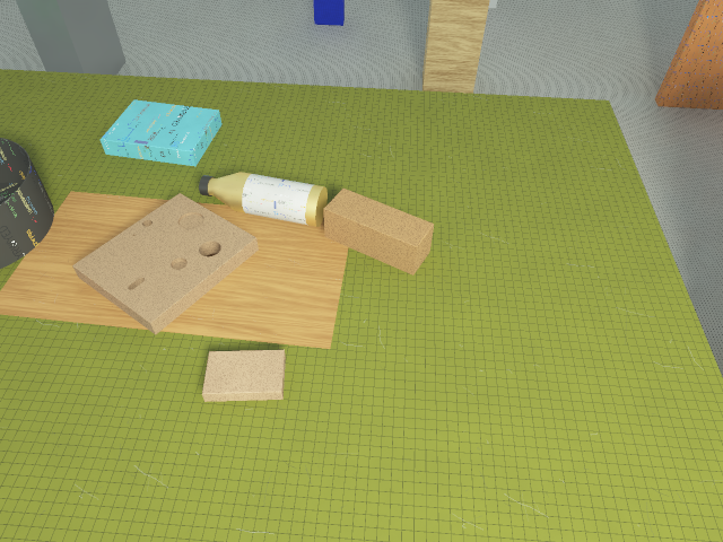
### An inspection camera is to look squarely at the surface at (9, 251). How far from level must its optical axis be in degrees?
about 2°

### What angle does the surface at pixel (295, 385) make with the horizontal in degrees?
about 0°

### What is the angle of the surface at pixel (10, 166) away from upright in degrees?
about 1°

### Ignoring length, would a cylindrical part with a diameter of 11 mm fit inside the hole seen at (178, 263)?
yes

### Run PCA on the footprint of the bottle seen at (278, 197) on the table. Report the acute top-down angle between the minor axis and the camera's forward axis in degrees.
about 14°

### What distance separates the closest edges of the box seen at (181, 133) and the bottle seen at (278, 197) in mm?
about 77 mm

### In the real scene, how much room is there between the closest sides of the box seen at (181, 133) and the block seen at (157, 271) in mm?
about 94 mm

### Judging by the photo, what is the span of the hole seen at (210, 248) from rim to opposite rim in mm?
about 29 mm

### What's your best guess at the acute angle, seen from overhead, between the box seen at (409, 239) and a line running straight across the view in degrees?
about 30°

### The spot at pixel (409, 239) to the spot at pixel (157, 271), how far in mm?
about 330 mm

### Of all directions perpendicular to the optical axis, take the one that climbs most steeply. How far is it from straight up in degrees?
about 48°

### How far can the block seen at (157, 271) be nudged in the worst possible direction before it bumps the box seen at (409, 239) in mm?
about 96 mm

